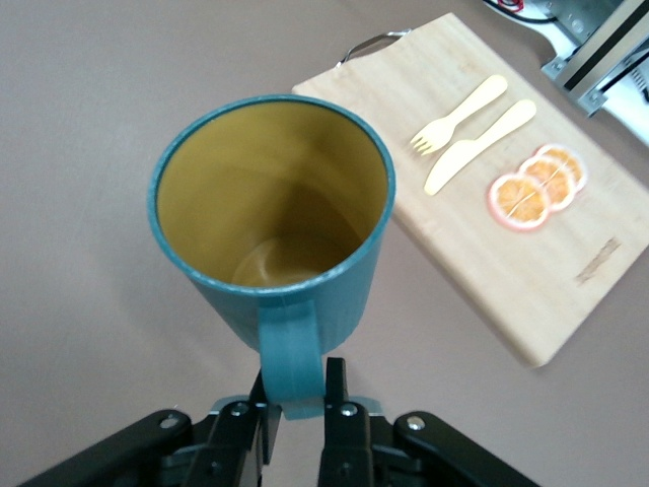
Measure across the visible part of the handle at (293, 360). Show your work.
Real size ≈ 1.9 cm
Endpoints: (260, 364), (321, 358)
Size in the image = √((321 - 260)² + (364 - 358)²) = 61 px
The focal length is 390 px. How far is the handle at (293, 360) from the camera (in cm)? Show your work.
Depth = focal length · real size / size in the image = 390 · 1.9 / 61 = 12.1 cm
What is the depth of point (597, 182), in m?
0.398
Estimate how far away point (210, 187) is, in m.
0.162
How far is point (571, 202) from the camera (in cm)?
38.0
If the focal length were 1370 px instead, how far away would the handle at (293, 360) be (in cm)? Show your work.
Depth = focal length · real size / size in the image = 1370 · 1.9 / 61 = 42.7 cm
